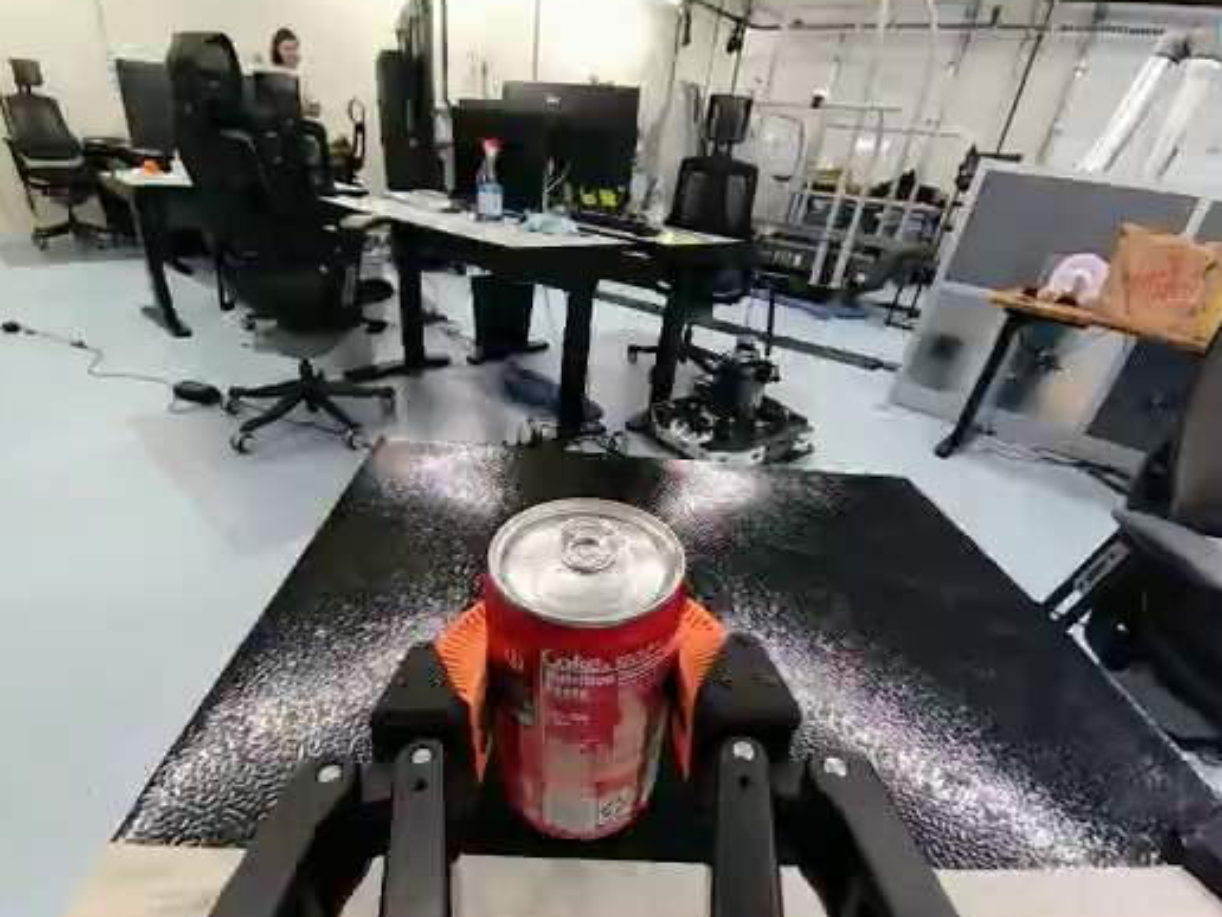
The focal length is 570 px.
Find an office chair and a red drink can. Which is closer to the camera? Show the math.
Office chair: at (287, 226), depth ≈ 165.4 cm
Red drink can: at (574, 733), depth ≈ 17.0 cm
Compare the depths: 17.0 < 165.4
Answer: red drink can
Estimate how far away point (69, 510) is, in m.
1.65
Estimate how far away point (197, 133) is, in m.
1.46
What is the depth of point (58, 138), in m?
4.32
